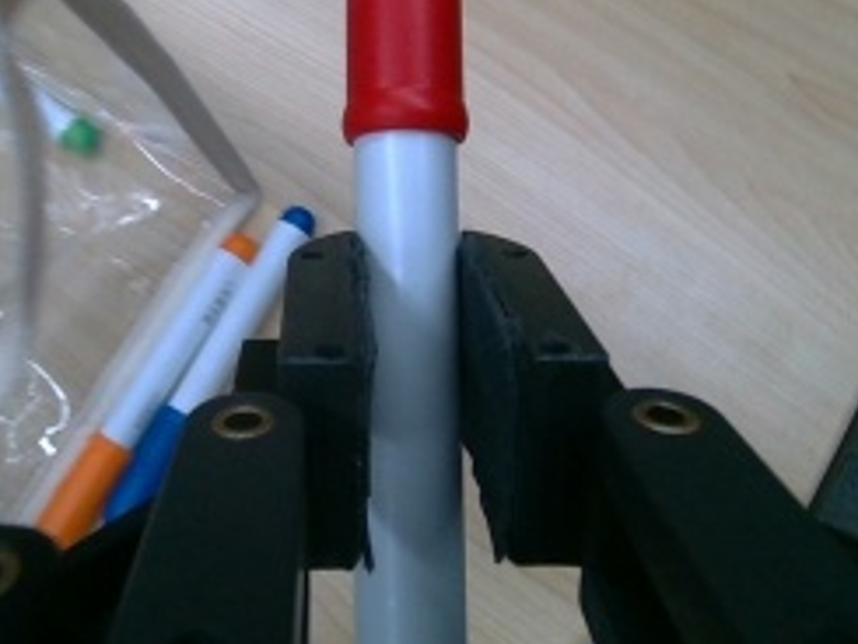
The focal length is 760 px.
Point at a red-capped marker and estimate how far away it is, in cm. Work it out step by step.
Pixel: (407, 85)
Edge pixels: (362, 241), (457, 241)
Apparent size = 457 - 362 = 95 px
Real size ~ 1.4 cm
Depth = focal length * real size / apparent size = 760 * 1.4 / 95 = 11.2 cm
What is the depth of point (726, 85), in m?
0.325
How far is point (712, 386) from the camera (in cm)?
28.6
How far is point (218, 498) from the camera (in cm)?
6.3
